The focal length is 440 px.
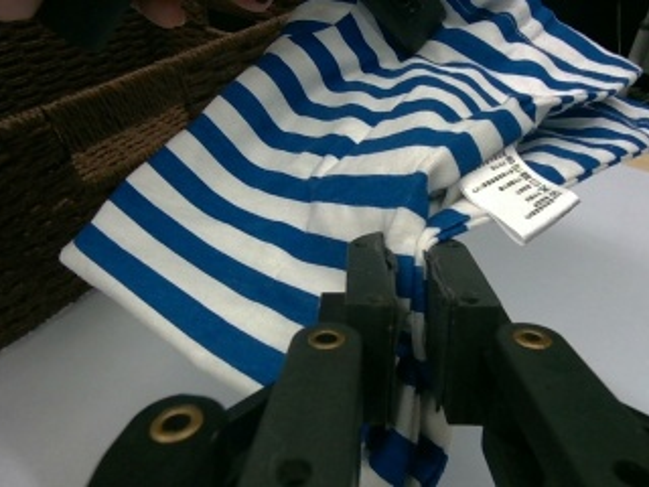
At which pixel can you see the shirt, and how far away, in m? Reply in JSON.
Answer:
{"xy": [321, 143], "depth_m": 0.171}

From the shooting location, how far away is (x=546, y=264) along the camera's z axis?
0.954 ft

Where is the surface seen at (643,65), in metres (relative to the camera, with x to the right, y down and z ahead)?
(1.062, -0.591, 1.364)

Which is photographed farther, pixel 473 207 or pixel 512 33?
pixel 512 33

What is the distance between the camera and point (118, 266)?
0.151 meters

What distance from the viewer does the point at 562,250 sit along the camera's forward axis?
0.980 ft

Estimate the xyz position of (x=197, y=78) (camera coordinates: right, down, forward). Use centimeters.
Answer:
(-8.4, -11.0, 30.1)

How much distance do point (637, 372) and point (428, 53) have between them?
0.205 meters

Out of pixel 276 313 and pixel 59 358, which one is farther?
pixel 59 358

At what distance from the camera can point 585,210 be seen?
328 mm

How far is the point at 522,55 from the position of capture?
178 mm

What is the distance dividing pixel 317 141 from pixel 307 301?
75 millimetres

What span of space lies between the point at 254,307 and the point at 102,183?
0.663 feet

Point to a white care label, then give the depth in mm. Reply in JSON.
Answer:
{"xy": [522, 193], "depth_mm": 114}

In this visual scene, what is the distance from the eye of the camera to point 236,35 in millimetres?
310

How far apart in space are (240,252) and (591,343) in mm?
215

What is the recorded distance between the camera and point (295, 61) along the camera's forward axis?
184 millimetres

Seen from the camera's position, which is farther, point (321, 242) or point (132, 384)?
point (132, 384)

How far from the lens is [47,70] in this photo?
0.466 meters
